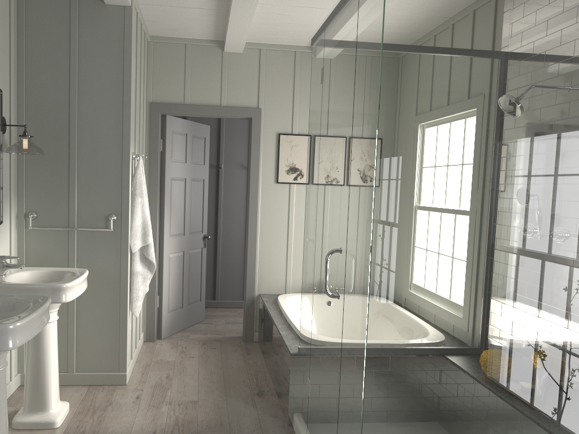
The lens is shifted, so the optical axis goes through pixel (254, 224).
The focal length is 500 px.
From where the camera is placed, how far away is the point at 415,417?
1.91 meters

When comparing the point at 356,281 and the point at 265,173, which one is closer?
the point at 356,281

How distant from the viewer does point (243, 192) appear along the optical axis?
5.96 metres

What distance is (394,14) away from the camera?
178cm

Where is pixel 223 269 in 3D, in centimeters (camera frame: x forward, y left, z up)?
(601, 37, -53)

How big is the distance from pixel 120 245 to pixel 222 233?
2480mm

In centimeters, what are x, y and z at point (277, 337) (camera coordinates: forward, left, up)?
(359, -17, -81)

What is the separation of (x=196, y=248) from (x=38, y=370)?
2415 mm

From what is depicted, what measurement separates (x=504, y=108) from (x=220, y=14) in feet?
8.52

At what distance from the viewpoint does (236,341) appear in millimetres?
4756

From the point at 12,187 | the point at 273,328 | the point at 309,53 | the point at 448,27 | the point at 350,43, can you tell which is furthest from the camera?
the point at 309,53

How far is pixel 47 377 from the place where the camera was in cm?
299

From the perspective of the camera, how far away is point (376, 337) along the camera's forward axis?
1865 millimetres

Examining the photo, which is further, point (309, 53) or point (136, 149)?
point (309, 53)

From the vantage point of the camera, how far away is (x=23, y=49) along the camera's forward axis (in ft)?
11.1

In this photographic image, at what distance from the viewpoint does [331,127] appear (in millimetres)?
2461

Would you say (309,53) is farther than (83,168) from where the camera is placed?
Yes

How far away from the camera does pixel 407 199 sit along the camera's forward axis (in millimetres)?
1835

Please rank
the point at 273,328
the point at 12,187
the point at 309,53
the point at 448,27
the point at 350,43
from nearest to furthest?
the point at 448,27, the point at 350,43, the point at 12,187, the point at 273,328, the point at 309,53

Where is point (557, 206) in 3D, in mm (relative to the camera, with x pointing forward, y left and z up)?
(1897, -1149, 69)

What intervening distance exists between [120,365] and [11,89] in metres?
2.04

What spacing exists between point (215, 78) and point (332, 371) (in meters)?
3.08

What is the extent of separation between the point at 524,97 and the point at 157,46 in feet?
11.2
